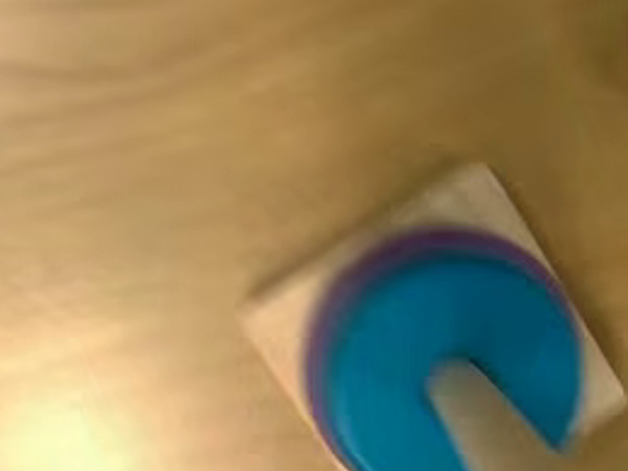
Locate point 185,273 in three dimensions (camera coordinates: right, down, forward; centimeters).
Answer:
(-3.8, 1.2, 29.0)

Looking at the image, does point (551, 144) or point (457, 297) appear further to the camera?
point (551, 144)

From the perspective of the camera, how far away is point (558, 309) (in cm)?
23.1

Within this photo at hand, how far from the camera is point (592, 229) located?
0.290m

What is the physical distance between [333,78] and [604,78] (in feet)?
0.272

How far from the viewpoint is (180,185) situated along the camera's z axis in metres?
0.289

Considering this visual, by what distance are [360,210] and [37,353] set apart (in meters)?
0.106

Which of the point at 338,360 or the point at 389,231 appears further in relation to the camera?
the point at 389,231

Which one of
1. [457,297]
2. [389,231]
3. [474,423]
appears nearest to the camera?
[474,423]

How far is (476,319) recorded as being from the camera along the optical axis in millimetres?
228

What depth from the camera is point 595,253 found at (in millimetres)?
291

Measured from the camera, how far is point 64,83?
286mm

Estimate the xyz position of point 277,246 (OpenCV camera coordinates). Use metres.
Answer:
(-0.010, 0.004, 0.290)

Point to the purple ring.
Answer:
(321,360)

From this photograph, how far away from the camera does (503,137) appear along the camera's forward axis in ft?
0.945

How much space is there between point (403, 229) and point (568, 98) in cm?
6.9

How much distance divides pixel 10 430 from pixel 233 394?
6.8cm

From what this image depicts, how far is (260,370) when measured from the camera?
292 millimetres
